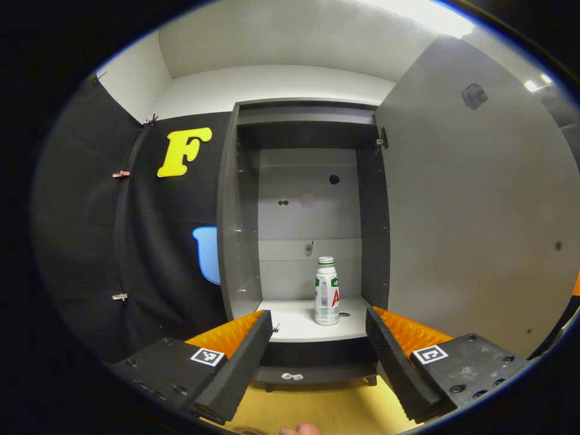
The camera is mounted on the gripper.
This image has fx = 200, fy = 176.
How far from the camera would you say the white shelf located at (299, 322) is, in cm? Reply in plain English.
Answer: The white shelf located at (299, 322) appears at a camera distance of 41.0 centimeters.
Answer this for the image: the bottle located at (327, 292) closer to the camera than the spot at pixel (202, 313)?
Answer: yes
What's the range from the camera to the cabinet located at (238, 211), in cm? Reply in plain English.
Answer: From the lens, the cabinet located at (238, 211) is about 44.5 centimeters away.
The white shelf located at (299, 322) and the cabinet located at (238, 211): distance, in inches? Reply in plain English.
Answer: Measured in 3D, the distance from the white shelf located at (299, 322) to the cabinet located at (238, 211) is 13.4 inches.
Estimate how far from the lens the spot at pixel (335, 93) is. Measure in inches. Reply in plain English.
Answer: The spot at pixel (335, 93) appears at a camera distance of 37.7 inches.
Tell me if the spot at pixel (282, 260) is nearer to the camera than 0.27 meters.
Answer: no
